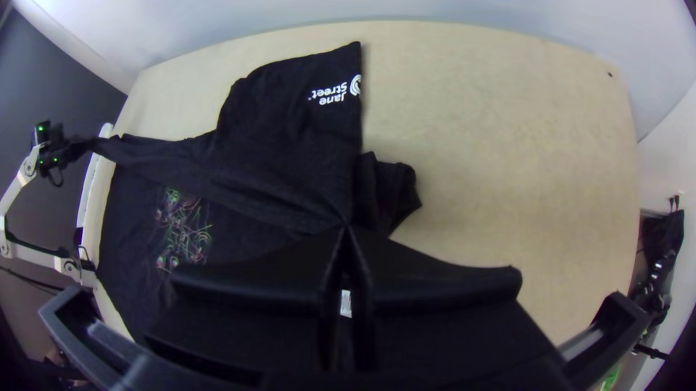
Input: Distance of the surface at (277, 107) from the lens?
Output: The depth at the surface at (277, 107) is 9.6 inches.
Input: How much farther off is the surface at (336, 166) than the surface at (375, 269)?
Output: Along the viewing axis, the surface at (336, 166) lies beyond the surface at (375, 269) by 5.7 inches.
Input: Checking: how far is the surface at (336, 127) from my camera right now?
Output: The distance between the camera and the surface at (336, 127) comes out to 8.3 inches.
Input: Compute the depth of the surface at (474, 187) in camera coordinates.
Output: The surface at (474, 187) appears at a camera distance of 6.4 inches.
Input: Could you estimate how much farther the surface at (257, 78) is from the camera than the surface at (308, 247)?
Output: Taking the surface at (308, 247) as the reference, the surface at (257, 78) is farther away by 7.8 inches.
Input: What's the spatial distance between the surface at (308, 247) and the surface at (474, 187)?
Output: Going straight from the surface at (308, 247) to the surface at (474, 187) covers 5.5 inches.
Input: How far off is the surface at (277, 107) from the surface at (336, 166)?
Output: The actual distance between the surface at (336, 166) and the surface at (277, 107) is close to 4.0 inches.
